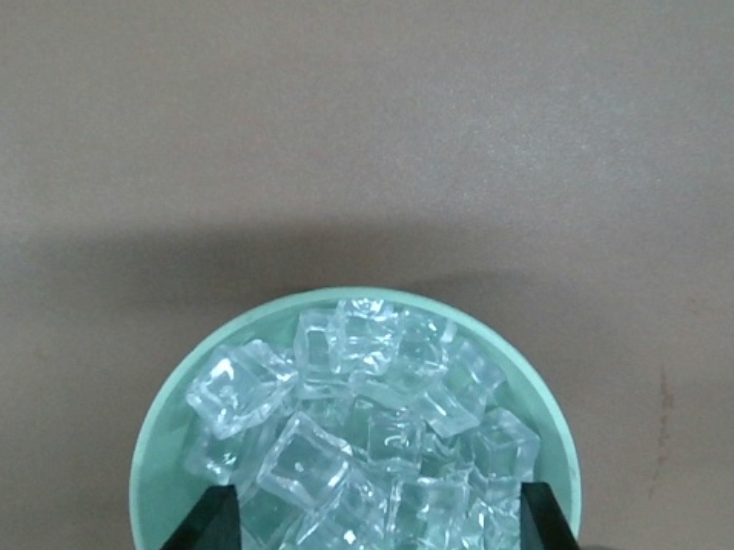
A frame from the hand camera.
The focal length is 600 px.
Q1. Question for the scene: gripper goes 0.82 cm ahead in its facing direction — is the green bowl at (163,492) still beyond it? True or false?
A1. true

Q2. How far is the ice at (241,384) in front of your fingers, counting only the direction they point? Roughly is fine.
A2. approx. 3 cm

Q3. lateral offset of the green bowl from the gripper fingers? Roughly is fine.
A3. left 7 cm

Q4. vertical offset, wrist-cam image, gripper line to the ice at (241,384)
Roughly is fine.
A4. up 3 cm

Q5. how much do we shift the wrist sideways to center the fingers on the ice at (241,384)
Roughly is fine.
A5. left 4 cm

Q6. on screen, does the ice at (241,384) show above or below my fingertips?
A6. above

